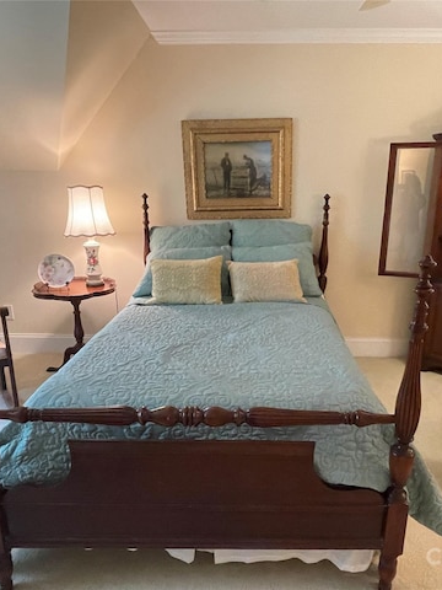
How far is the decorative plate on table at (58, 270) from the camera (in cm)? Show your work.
Opposite edges: (37, 270), (74, 270)
Real size: about 27.3 cm
Size in pixels = 74 - 37 = 37 px
Focal length: about 400 px
Depth = focal length * real size / size in pixels = 400 * 27.3 / 37 = 295.1 cm
